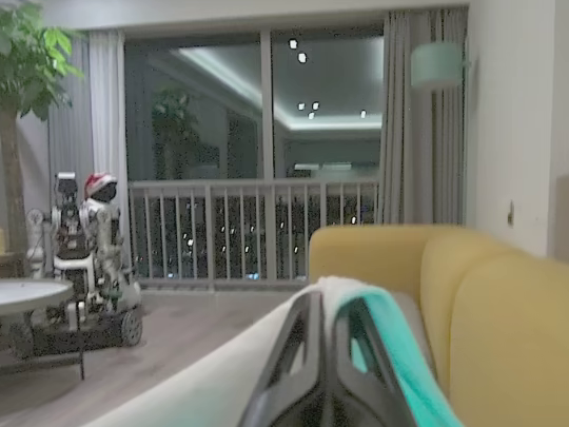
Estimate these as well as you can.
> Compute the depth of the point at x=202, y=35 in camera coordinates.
About 402 cm
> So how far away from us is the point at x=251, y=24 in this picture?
About 383 cm
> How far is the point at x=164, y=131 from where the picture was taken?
About 410 cm
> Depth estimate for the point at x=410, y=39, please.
About 358 cm
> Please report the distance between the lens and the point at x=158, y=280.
About 405 cm
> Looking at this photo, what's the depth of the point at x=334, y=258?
About 268 cm
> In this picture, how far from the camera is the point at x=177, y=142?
About 409 cm
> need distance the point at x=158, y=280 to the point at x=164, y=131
About 115 cm
